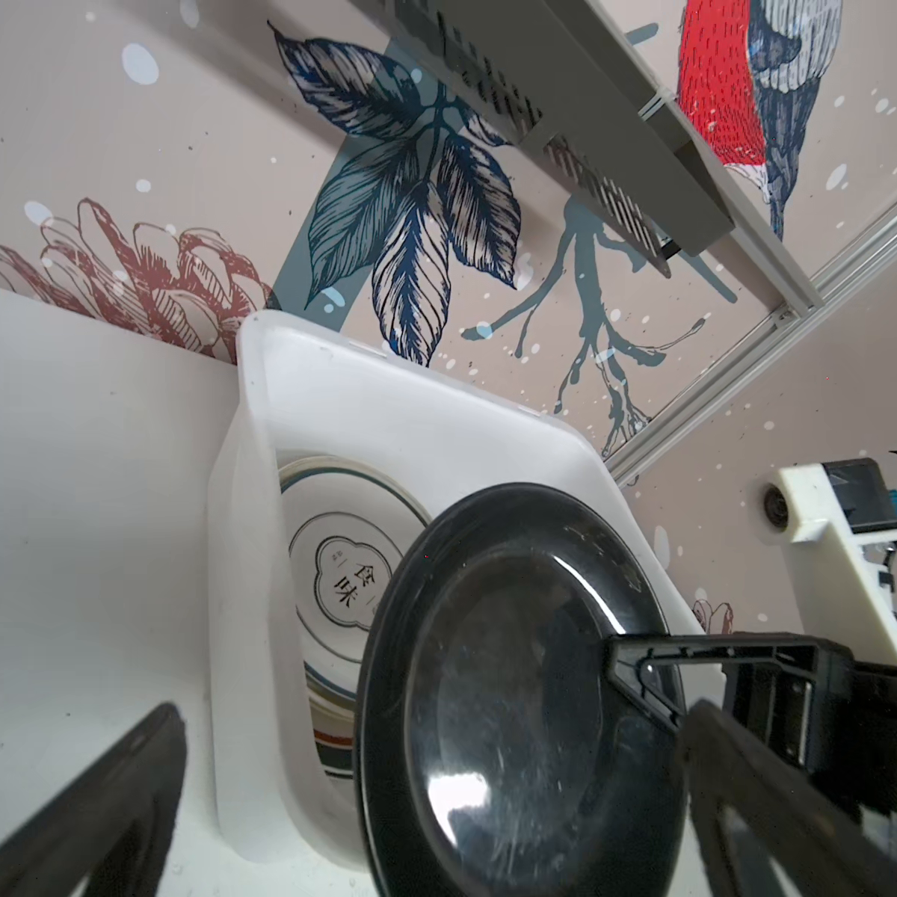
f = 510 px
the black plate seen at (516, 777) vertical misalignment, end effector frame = down by 4 inches
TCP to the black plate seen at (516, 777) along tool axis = 2 inches
